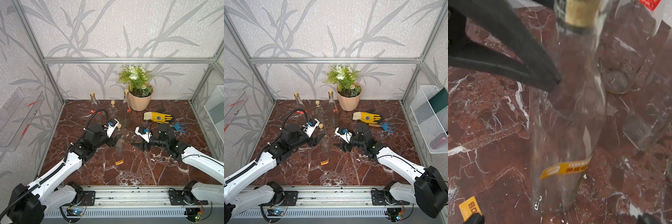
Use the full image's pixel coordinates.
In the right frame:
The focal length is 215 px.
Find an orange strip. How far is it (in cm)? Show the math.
Pixel: (567, 168)
Edge pixels: (541, 172), (588, 164)
Apparent span = sqrt((588 - 541)**2 + (172 - 164)**2) = 48 px
Real span ~ 4.1 cm
Distance from the camera = focal length * real span / apparent span = 215 * 4.1 / 48 = 18.4 cm
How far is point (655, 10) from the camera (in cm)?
31.1
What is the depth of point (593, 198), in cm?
29.6
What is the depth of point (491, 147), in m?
0.329
